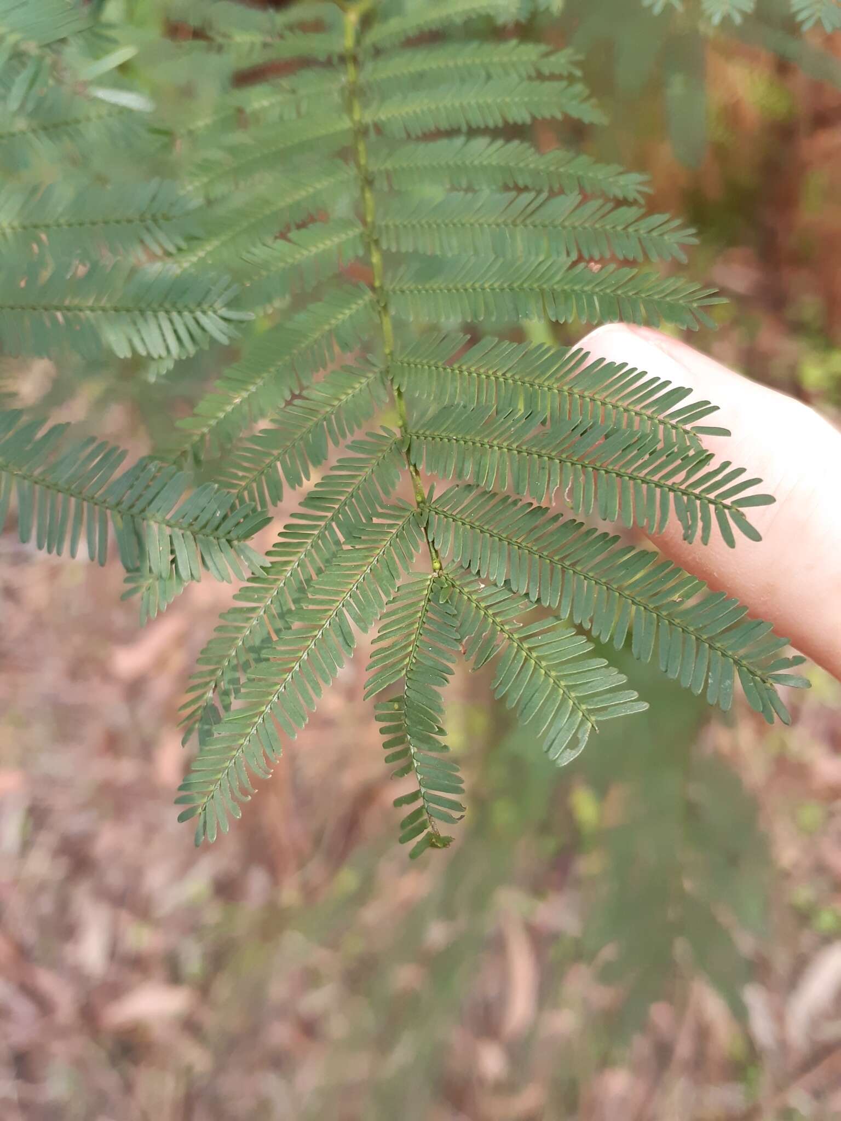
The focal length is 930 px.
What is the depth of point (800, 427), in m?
0.192
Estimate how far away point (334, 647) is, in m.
0.134
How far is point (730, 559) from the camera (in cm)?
19.1
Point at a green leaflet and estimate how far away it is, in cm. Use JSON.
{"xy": [616, 594], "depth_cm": 13.4}
